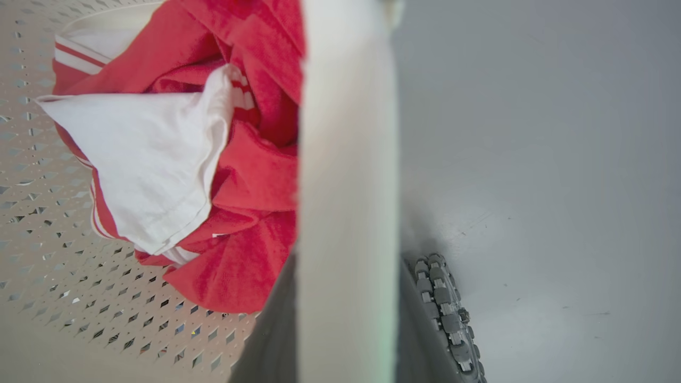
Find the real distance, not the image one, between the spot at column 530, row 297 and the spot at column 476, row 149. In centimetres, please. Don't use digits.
Thirty centimetres.

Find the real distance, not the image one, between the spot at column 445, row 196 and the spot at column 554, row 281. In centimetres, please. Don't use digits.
Twenty-seven centimetres.

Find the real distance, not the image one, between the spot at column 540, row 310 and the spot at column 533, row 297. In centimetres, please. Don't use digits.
Three centimetres.

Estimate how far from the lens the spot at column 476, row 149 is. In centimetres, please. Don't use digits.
Forty-one centimetres.

